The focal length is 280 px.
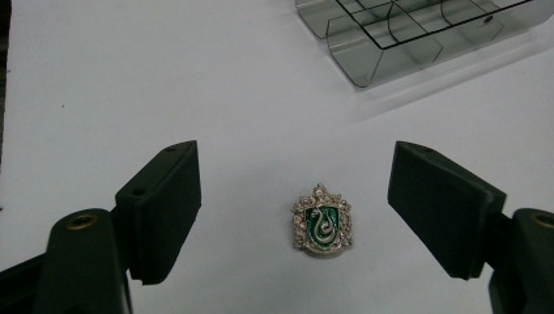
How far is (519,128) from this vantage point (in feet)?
0.663

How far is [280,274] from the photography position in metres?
0.155

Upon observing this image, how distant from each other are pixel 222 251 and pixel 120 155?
0.098 m

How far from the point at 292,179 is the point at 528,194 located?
0.150 meters

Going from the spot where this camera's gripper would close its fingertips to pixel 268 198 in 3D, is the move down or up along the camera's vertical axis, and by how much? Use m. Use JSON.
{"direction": "down", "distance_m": 0.019}

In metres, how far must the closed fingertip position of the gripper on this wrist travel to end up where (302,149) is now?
0.082

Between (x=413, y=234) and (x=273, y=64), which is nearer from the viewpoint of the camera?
(x=413, y=234)

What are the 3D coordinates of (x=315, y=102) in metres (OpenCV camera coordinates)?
(0.030, -0.040, 0.213)

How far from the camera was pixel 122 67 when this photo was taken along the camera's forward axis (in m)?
0.231

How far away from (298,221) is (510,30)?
9.43 inches

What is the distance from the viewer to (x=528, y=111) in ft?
0.688

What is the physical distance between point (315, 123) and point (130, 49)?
173mm

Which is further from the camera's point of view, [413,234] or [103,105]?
[103,105]

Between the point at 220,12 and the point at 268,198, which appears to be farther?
the point at 220,12

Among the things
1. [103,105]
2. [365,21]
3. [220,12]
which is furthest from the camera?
[220,12]

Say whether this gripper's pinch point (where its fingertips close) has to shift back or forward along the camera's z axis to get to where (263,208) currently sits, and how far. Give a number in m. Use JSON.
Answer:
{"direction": "forward", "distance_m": 0.061}

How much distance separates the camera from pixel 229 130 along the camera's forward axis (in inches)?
7.92

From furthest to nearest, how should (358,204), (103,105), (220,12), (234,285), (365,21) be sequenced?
(220,12) → (365,21) → (103,105) → (358,204) → (234,285)

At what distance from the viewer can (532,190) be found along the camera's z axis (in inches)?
7.05

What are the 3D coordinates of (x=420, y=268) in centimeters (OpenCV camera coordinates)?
(8.0, 6.2, 15.6)

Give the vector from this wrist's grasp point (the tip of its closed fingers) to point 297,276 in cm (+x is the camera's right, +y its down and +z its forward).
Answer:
(0.1, 5.9, 4.2)

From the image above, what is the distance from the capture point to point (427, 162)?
0.282 feet

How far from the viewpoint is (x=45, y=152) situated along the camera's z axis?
19.2cm

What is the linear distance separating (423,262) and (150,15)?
0.297 m

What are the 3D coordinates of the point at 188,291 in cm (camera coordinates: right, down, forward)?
(-4.7, 7.2, 15.1)

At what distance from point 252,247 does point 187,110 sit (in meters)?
0.112

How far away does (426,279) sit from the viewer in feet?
0.504
